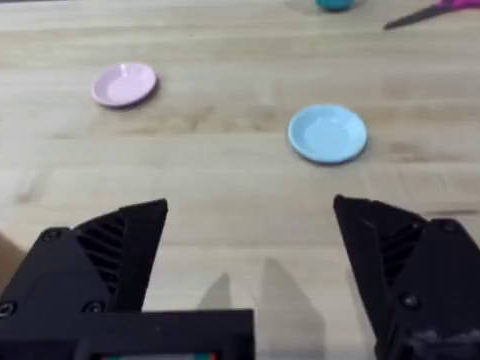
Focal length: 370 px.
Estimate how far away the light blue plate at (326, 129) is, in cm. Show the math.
True span ≈ 7.9 cm
Edge pixels: (288, 134), (366, 134)
Span in the image = 366 - 288 = 78 px
Distance = focal length × true span / span in the image = 370 × 7.9 / 78 = 37.5 cm
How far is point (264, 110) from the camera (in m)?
0.418
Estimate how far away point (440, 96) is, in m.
0.412
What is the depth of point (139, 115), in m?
0.428
